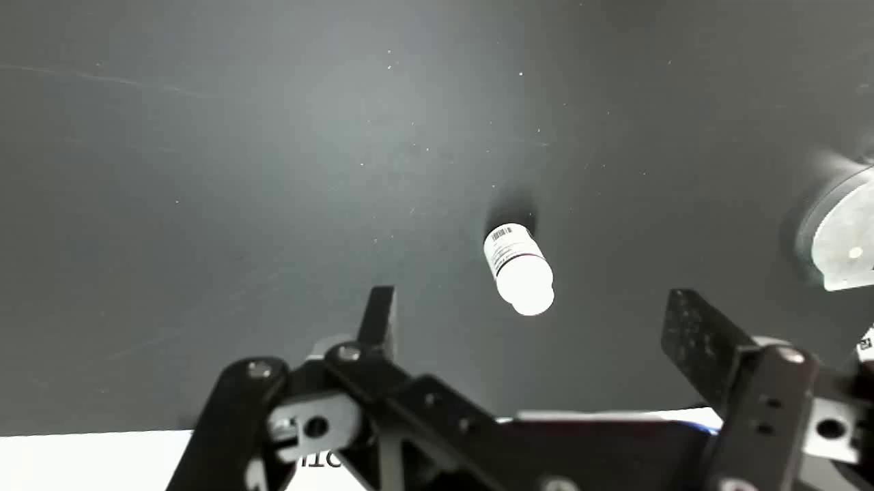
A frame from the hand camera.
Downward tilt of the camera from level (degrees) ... 57
